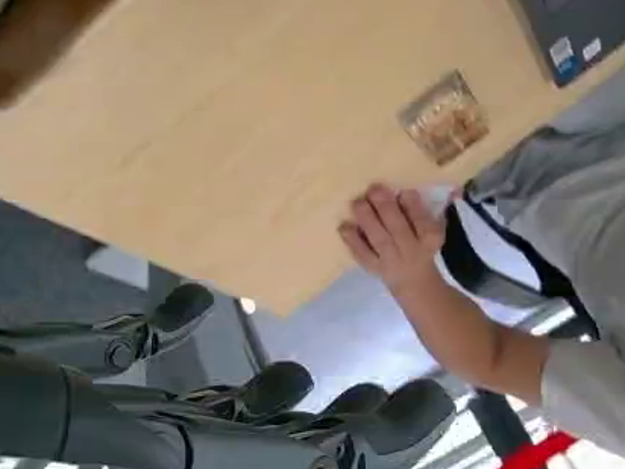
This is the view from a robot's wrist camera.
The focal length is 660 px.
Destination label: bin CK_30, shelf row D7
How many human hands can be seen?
Just one
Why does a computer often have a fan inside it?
The fan moves air over the hot parts to stop them from overheating.
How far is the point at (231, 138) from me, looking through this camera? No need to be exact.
47cm
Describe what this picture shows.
A person rests a hand on a light wooden table with a small clear square item and the corner of a dark device on it, while dark robot fingers reach in from the lower left.
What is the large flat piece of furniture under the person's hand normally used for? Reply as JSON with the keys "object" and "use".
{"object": "table", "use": "holding things while people work or eat"}
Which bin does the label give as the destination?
Bin CK_30
